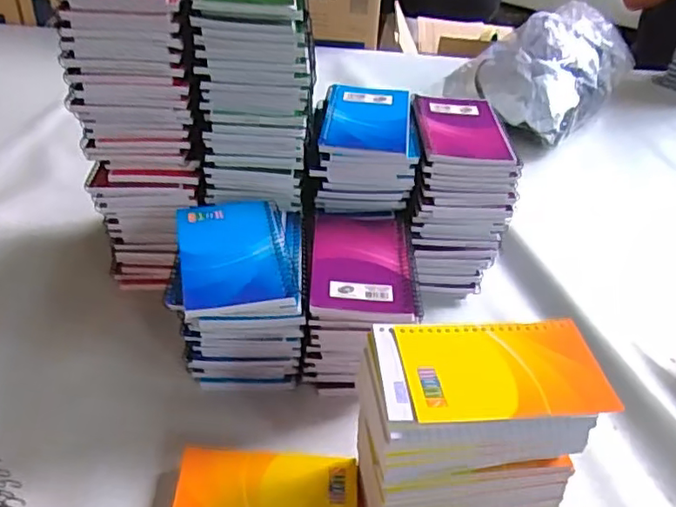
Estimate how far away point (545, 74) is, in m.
0.963
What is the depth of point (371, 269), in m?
0.515
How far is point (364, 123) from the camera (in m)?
0.588
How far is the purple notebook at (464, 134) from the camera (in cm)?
60.7
